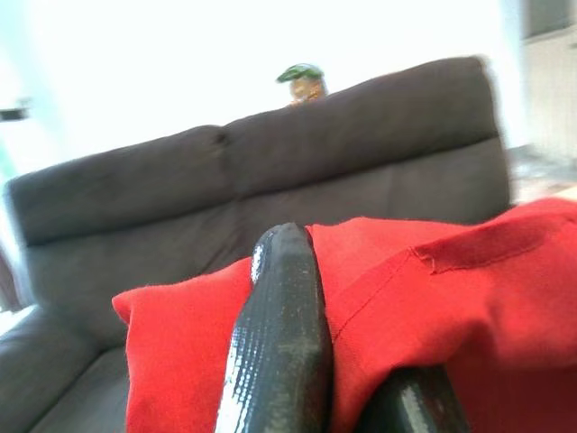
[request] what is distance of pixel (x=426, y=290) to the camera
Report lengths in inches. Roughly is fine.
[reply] 2 in
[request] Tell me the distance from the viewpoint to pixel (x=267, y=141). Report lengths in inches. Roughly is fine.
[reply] 34 in
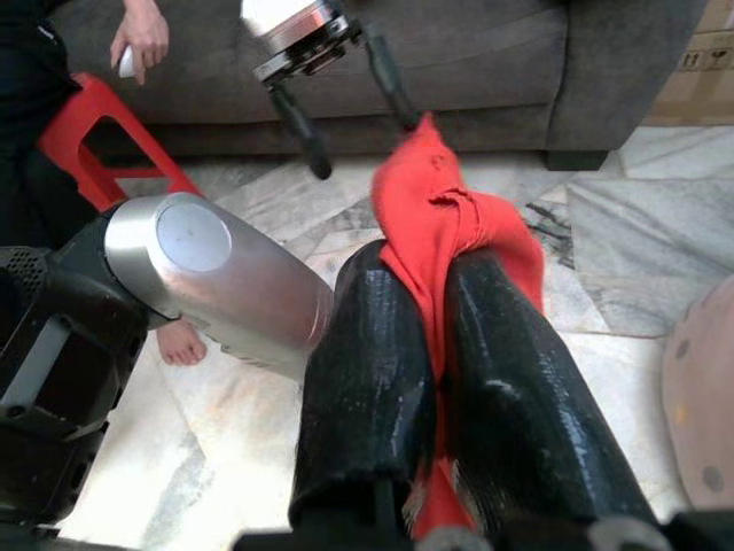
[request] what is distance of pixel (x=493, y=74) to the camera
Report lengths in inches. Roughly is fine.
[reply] 35 in
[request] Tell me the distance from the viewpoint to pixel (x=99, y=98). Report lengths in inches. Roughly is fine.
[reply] 37 in
